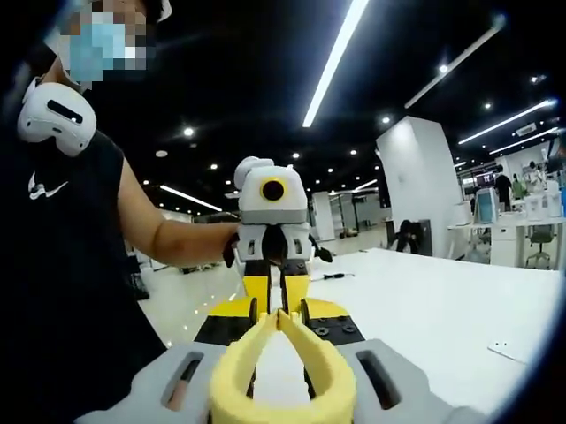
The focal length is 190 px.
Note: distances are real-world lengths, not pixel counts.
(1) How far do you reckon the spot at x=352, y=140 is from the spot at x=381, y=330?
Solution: 3.71 metres
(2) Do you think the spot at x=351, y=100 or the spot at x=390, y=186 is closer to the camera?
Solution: The spot at x=351, y=100
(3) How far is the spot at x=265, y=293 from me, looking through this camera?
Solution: 0.13 metres
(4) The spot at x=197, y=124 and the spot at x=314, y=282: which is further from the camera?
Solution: The spot at x=197, y=124
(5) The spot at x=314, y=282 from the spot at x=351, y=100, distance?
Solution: 2.54 metres
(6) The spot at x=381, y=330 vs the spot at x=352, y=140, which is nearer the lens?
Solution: The spot at x=381, y=330
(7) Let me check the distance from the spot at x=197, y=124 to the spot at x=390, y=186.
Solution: 3.46 metres
